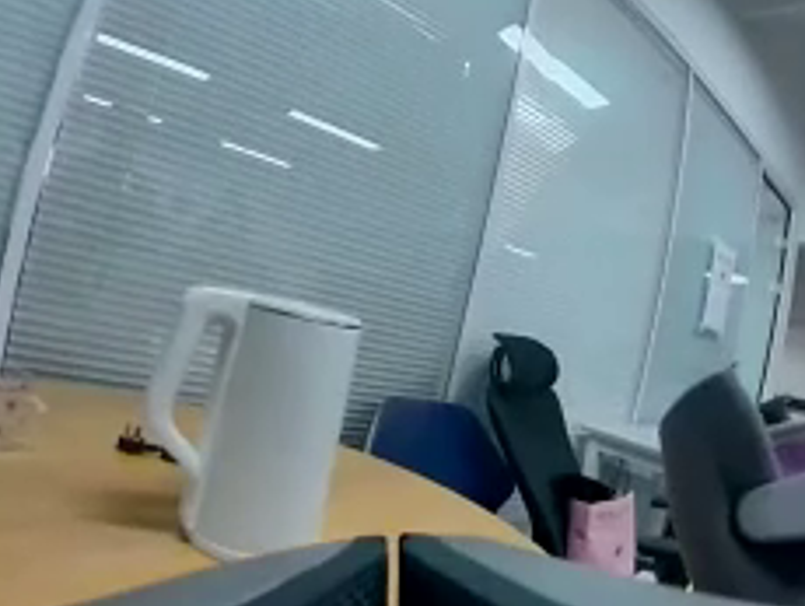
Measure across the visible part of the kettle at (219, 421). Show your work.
Physical size ≈ 18.6 cm
Edge pixels: (144, 406), (336, 445)
Size in the image = √((336 − 144)² + (445 − 406)²) = 196 px
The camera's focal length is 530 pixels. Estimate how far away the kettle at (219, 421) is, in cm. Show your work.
Distance from the camera = focal length × physical size ÷ size in the image = 530 × 18.6 ÷ 196 = 50.3 cm
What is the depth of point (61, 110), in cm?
82.4
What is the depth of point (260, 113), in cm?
107.1
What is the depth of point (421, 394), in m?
1.408
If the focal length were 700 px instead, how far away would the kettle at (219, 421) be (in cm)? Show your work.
Distance from the camera = focal length × physical size ÷ size in the image = 700 × 18.6 ÷ 196 = 66.4 cm
